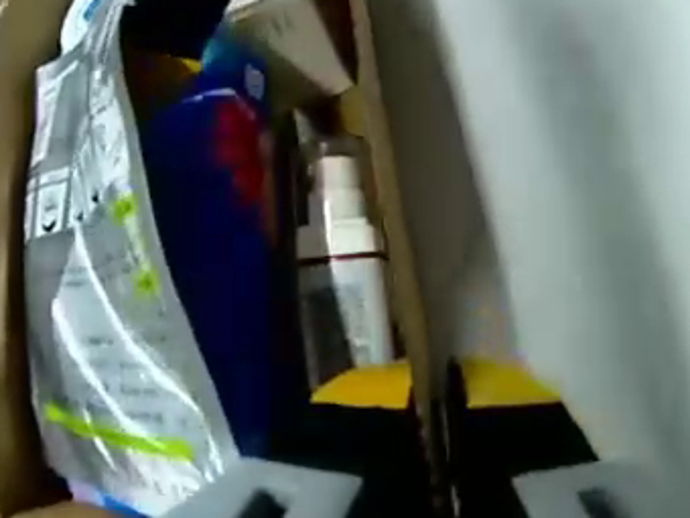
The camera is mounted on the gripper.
* **depth at the point at column 587, row 179 (inches):** 5.8
* **the point at column 538, row 169 depth (from camera) (inches):** 6.0
* **the point at column 240, row 27 depth beyond the point at column 518, row 405 (inches):** 1.4
* **the point at column 258, row 421 vs the point at column 516, row 236 nearer camera:** point at column 258, row 421
* **sensor-to-point at column 490, row 356 distance (inches):** 5.9
* **the point at column 587, row 179 → the point at column 516, row 236 length (inches):** 1.5
